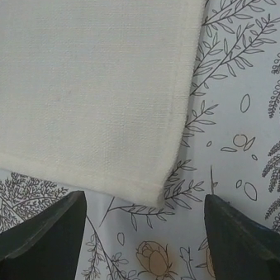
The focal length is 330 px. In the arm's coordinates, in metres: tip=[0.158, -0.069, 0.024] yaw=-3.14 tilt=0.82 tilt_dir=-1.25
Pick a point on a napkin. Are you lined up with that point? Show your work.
Napkin: pixel (46, 68)
Where the gripper would land if lowered vertically: (153, 195)
Error right in the image ≈ -0.060 m
Error up in the image ≈ 0.064 m
Image right, in the arm's axes = (cos(yaw), sin(yaw)) = (cos(-3.14), sin(-3.14)) = (-1.000, -0.002)
Image up, in the arm's axes = (-sin(yaw), cos(yaw)) = (0.002, -1.000)
Move = error right · image right + error up · image up = -0.060 · (-1.000, -0.002) + 0.064 · (0.002, -1.000) = (0.060, -0.064) m
Goal = tip + move = (0.158, -0.069) + (0.060, -0.064) = (0.218, -0.133) m
Length of the move = √(0.060² + (-0.064)²) = 0.088 m
Lined up (within 0.02 m)? 0.088 ≥ 0.02, so no
